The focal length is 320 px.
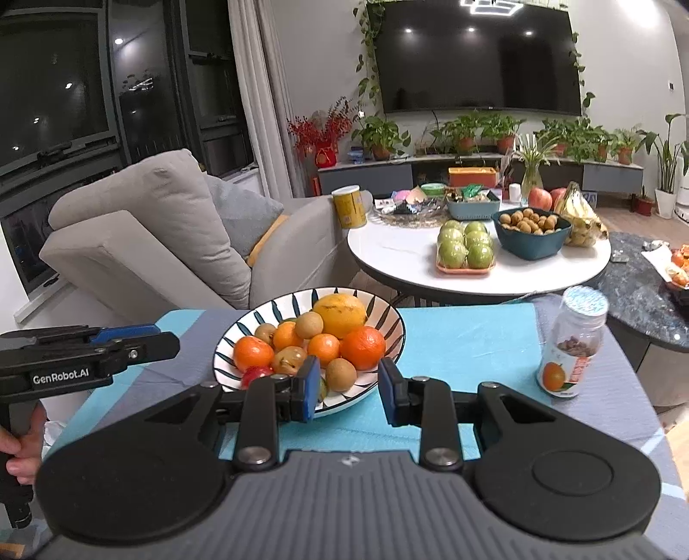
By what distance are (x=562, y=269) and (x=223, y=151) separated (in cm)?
208.4

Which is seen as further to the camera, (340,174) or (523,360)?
(340,174)

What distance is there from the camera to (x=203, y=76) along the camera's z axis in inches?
63.36

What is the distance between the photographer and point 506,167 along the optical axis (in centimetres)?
102.8

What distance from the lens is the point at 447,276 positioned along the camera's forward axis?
62.9cm

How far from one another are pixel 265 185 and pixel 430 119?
1338mm

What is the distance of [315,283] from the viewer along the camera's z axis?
0.926m

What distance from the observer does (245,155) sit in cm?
216.6

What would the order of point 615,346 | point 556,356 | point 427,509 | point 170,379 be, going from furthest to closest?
point 170,379
point 615,346
point 556,356
point 427,509

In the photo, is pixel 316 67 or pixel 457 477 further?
pixel 316 67

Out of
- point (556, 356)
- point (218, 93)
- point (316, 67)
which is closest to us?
point (556, 356)

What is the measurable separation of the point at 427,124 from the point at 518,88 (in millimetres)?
810

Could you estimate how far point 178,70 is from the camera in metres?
1.347

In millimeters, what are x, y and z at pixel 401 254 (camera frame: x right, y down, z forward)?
(127, -74, 758)

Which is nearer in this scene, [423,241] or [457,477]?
[457,477]

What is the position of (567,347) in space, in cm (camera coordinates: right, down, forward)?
(16.3, 4.6, 19.4)

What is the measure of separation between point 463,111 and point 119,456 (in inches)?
101.47

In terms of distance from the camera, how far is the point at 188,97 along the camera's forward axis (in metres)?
1.443

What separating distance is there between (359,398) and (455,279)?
1.498 feet

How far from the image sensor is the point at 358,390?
0.255 metres

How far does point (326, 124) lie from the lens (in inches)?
86.61

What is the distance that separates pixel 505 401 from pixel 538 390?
0.199m

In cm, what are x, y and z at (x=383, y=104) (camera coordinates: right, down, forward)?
(26.6, -135.8, 211.3)
